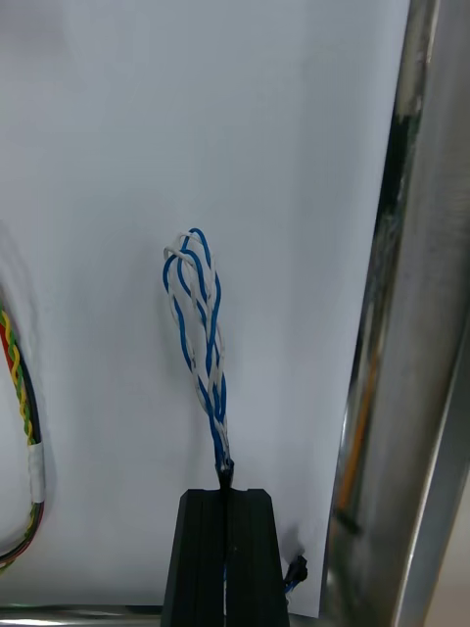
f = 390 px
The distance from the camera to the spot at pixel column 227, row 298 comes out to 4.7 in.
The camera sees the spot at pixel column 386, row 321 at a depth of 4.6 in.
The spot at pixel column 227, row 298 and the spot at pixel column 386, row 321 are 1.9 in apart.
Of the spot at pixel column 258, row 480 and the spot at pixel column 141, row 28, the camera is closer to the spot at pixel column 141, row 28.
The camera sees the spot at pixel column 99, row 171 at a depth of 4.2 in.
